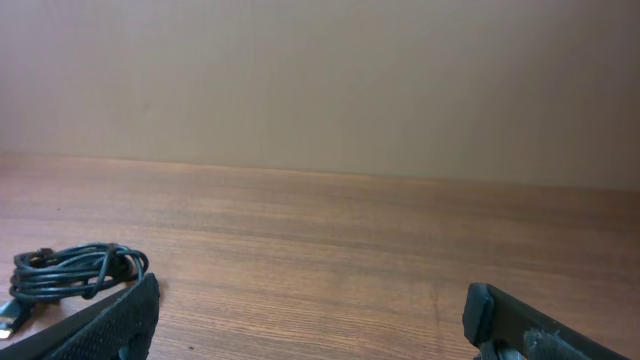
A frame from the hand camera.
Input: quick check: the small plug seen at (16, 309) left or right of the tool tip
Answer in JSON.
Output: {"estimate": "left"}
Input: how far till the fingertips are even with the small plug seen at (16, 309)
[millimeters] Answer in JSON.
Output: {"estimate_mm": 157}
